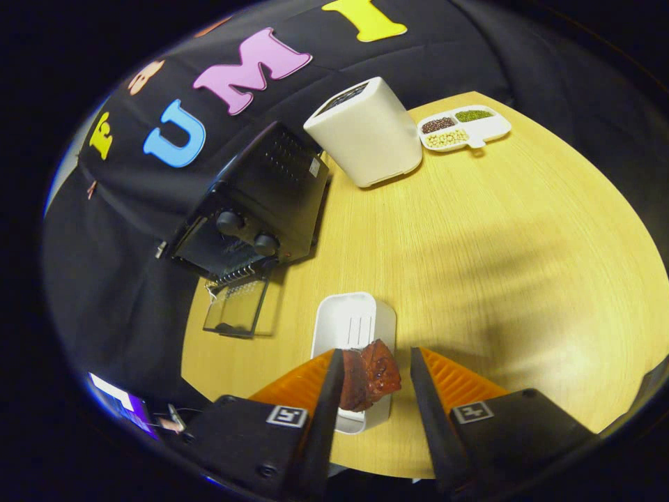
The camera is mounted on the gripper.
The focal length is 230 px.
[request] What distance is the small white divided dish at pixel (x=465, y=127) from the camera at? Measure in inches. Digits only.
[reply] 11.2
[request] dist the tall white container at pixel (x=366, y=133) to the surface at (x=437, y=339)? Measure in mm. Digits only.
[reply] 294
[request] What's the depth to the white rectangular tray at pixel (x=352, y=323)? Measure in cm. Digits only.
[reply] 23.5
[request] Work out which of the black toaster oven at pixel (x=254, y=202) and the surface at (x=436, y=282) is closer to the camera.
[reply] surface at (x=436, y=282)
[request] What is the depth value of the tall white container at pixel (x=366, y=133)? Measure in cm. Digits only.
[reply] 26.9
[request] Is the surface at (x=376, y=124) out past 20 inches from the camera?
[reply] No.
